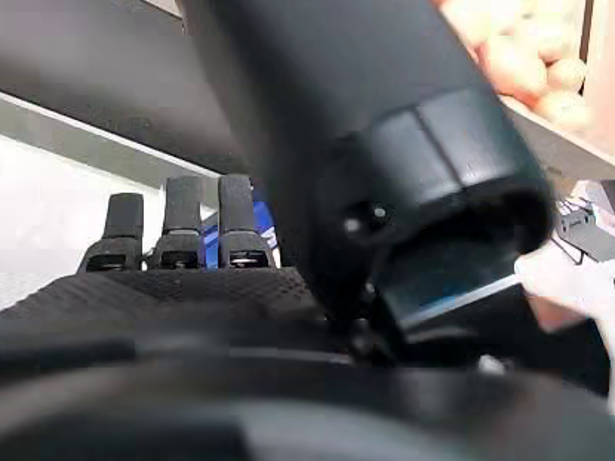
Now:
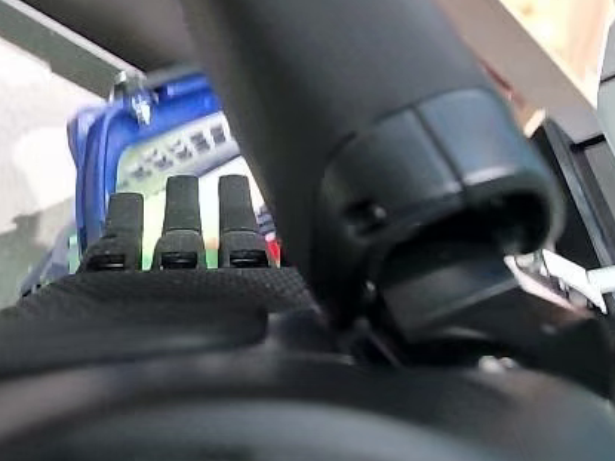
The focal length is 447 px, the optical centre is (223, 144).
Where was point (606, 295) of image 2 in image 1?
out of view
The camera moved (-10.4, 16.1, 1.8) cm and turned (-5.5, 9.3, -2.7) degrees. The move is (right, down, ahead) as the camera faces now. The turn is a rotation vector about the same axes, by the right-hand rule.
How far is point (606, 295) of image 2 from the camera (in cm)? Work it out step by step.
Same point in image 1: out of view, so can't triangulate
Depth ≈ 151.6 cm
